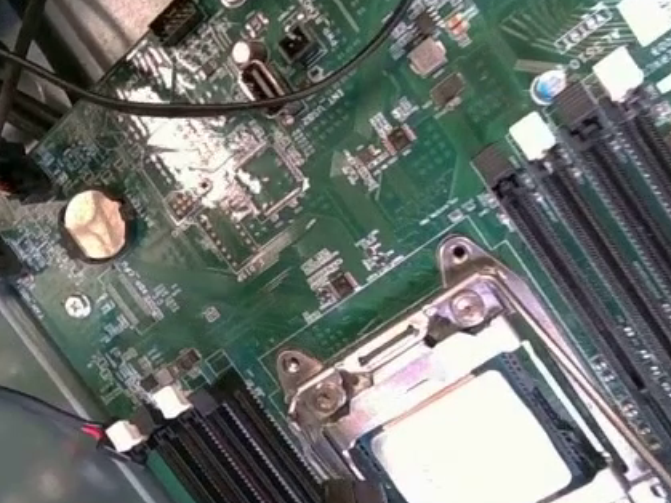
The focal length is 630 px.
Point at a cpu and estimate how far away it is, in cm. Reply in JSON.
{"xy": [465, 454], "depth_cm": 17.1}
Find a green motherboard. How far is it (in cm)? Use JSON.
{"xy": [274, 178], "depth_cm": 17.3}
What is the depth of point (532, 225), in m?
0.16
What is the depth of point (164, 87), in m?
0.17
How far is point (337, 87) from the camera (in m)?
0.16
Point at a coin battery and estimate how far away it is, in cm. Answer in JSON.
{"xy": [93, 225], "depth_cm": 18.4}
